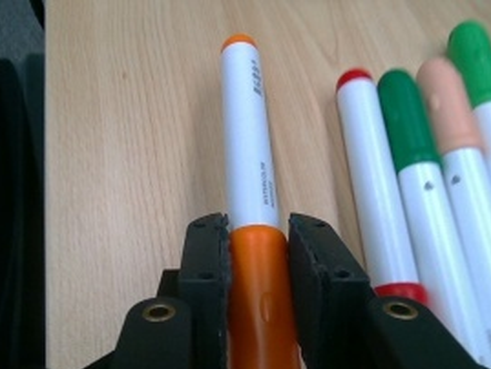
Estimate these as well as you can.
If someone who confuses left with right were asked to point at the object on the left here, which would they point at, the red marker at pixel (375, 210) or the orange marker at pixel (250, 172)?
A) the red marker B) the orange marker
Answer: A) the red marker
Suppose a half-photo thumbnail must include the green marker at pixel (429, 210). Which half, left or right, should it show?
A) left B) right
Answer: B) right
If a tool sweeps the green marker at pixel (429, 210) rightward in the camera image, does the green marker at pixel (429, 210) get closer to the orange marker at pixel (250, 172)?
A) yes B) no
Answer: B) no
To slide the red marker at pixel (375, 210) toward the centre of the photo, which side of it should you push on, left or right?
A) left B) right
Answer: B) right
